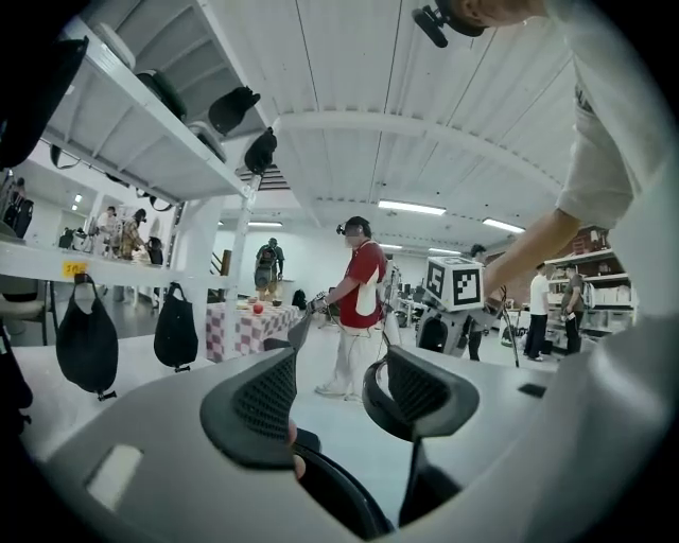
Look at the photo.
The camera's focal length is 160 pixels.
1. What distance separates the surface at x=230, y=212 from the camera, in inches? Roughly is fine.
I'd estimate 150 inches.
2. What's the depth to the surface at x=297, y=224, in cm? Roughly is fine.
Roughly 441 centimeters.
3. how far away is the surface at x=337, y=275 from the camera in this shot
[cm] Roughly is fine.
It's roughly 435 centimeters from the lens.
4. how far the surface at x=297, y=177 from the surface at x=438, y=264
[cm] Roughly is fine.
It's about 283 centimeters.
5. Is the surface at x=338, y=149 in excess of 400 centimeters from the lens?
No
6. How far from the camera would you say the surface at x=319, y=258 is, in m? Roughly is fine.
It's about 4.36 meters away.
